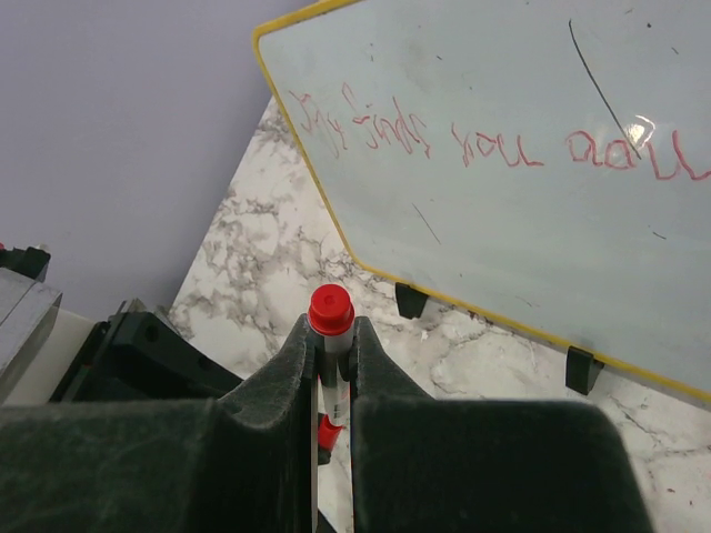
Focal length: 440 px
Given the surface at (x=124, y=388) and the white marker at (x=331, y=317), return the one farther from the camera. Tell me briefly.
Looks like the surface at (x=124, y=388).
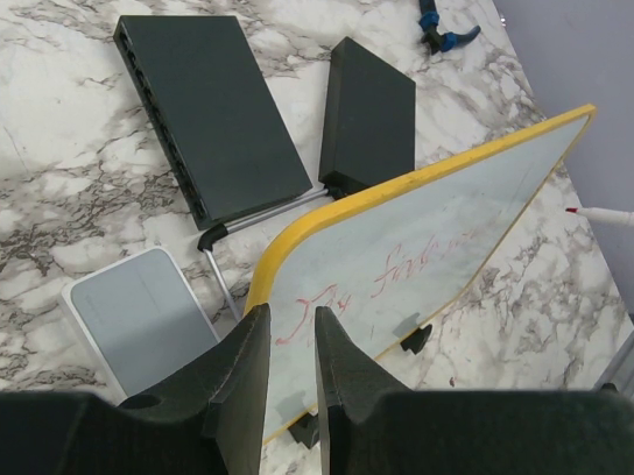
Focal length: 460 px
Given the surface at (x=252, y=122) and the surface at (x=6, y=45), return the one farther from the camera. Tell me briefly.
Looks like the surface at (x=252, y=122).
